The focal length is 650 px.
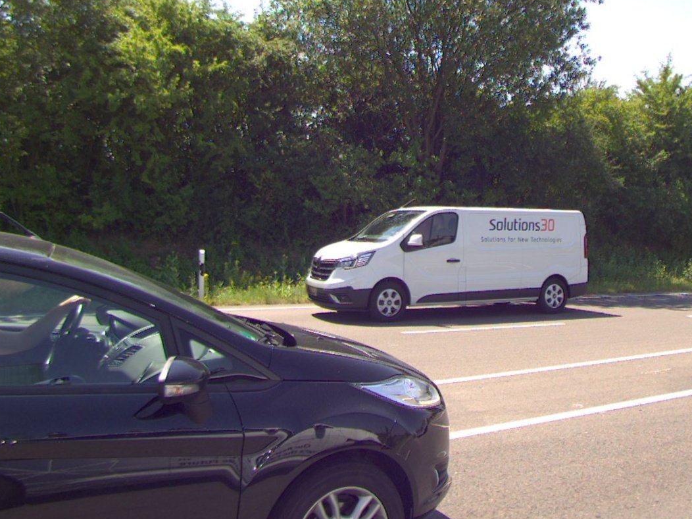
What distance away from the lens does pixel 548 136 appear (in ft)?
67.3

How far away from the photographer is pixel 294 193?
1905 cm

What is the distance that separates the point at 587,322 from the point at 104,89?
1165 cm

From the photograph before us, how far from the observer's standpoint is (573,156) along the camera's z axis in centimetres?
2086

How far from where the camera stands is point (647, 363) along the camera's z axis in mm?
7191

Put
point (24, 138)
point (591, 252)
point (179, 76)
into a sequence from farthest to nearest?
point (24, 138) > point (179, 76) > point (591, 252)

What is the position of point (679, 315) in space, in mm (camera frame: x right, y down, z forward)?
(5967, 958, 11191)

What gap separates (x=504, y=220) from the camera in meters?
11.7

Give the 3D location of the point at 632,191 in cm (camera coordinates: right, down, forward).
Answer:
(1076, -246, 2351)

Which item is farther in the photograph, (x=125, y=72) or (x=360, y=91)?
(x=360, y=91)

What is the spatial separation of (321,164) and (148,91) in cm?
524

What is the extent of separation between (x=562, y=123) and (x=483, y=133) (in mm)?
2862

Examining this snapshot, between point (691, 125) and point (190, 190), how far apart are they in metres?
18.5

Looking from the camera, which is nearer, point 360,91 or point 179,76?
point 179,76

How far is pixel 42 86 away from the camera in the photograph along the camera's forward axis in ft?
54.8

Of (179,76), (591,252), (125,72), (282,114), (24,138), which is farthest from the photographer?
(282,114)

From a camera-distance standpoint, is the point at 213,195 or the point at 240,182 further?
the point at 240,182

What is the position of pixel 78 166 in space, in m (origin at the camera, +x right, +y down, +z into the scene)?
(-7.43, -2.53, 18.65)

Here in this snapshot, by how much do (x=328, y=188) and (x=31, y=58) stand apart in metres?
8.17

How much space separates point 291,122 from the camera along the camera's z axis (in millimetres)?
21703

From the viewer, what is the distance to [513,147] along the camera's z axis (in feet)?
67.8

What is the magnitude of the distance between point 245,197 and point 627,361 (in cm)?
1413

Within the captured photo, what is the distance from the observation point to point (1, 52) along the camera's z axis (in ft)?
56.6
